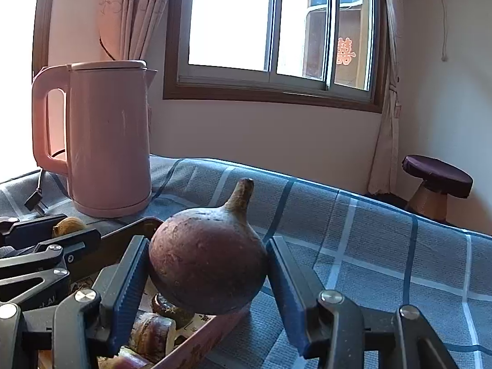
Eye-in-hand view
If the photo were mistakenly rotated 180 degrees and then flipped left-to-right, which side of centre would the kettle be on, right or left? left
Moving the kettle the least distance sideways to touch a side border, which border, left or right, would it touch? left
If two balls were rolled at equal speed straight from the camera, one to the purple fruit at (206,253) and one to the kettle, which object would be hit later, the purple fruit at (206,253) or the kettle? the kettle
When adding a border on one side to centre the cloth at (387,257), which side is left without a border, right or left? left
